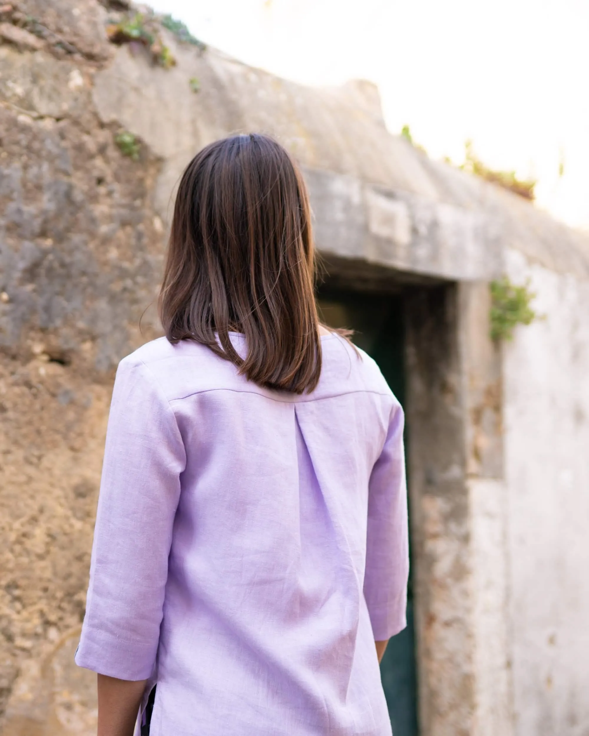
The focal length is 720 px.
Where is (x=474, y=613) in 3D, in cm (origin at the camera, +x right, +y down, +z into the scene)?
(76, 103, 305)

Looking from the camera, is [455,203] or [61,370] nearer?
[61,370]

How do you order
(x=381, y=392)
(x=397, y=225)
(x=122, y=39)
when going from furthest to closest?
(x=397, y=225) → (x=122, y=39) → (x=381, y=392)

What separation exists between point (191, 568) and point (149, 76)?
1.68 metres

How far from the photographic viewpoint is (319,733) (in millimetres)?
958

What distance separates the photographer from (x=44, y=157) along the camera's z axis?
1877 mm

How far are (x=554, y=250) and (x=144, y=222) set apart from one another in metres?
2.57

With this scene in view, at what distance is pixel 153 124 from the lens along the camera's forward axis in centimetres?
214

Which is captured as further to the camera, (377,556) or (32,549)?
(32,549)

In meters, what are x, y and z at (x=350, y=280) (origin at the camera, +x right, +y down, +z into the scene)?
(0.24, -0.37, 3.08)

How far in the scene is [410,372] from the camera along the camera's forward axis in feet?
10.9

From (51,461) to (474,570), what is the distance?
1958 mm

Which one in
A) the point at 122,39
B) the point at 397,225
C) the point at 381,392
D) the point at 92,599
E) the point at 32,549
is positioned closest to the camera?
the point at 92,599

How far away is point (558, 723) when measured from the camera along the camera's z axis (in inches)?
136

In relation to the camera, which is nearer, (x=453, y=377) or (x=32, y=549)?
(x=32, y=549)

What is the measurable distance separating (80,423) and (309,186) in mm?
1151

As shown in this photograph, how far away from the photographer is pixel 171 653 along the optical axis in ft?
3.24

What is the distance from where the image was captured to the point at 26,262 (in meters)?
1.82

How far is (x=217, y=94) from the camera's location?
7.91ft

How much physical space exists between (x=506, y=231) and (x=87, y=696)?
2.77 m

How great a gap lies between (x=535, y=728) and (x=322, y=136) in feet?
9.09

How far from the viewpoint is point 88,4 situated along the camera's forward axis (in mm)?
2041

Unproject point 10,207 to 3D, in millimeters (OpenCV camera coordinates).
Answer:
(-709, -400, 1807)
